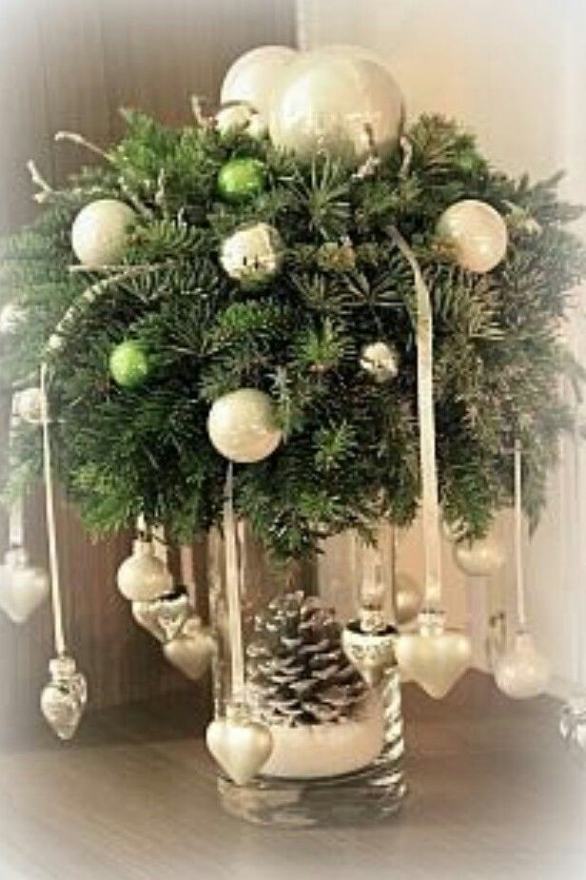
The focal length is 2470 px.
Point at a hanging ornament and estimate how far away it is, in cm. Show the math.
Location: (432, 635)
Edges: (394, 228), (436, 696)
Apparent span = √((436 - 394)² + (696 - 228)²) = 470 px
Actual span ≈ 32.6 cm
Depth = focal length · actual span / apparent span = 2470 · 32.6 / 470 = 171.3 cm
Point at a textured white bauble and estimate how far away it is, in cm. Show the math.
Location: (336, 107)
Edges: (272, 107), (402, 107)
Apparent span = 402 - 272 = 130 px
Actual span ≈ 9.5 cm
Depth = focal length · actual span / apparent span = 2470 · 9.5 / 130 = 180.5 cm
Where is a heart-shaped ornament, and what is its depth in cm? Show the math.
Location: (434, 657)
Edges: (395, 649), (468, 665)
Apparent span = √((468 - 395)² + (665 - 649)²) = 75 px
Actual span ≈ 5.2 cm
Depth = focal length · actual span / apparent span = 2470 · 5.2 / 75 = 171.3 cm
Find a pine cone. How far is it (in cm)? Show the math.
Location: (301, 665)
Edges: (281, 596), (318, 723)
Apparent span = √((318 - 281)² + (723 - 596)²) = 132 px
Actual span ≈ 10.3 cm
Depth = focal length · actual span / apparent span = 2470 · 10.3 / 132 = 192.7 cm
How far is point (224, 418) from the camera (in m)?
1.688
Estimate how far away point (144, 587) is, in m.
1.900
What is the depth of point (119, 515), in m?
1.772
